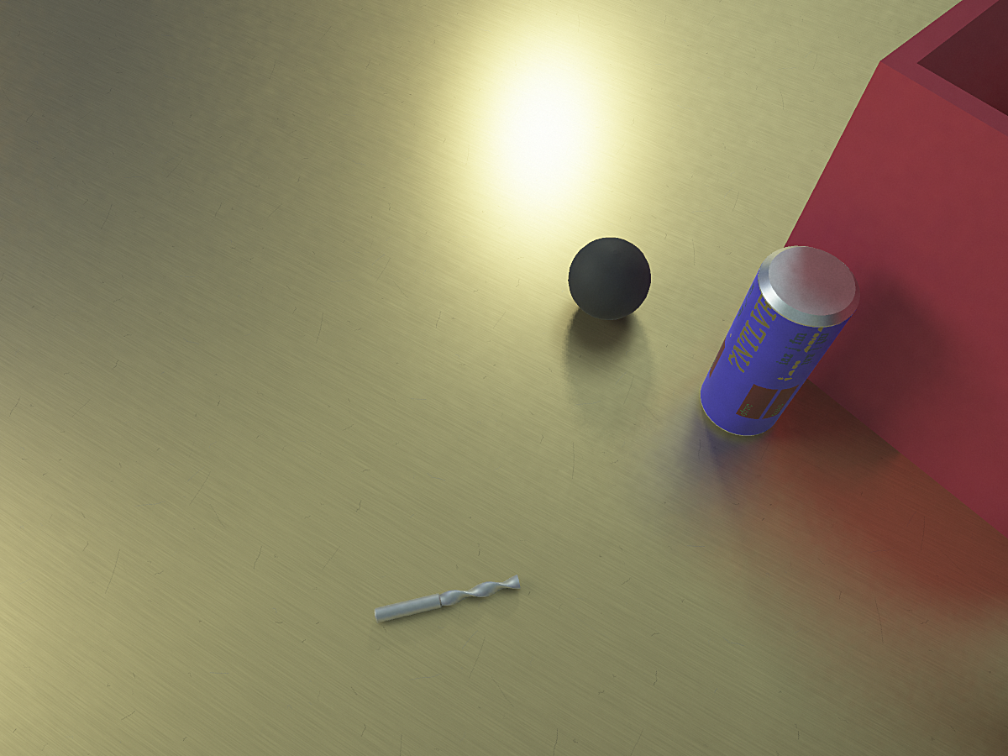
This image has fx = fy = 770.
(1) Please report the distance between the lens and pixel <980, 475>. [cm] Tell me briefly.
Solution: Somewhere near 46.2 cm.
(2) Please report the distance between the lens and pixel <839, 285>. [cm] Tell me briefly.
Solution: Somewhere near 40.2 cm.
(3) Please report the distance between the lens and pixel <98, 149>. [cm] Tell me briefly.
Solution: Somewhere near 62.4 cm.
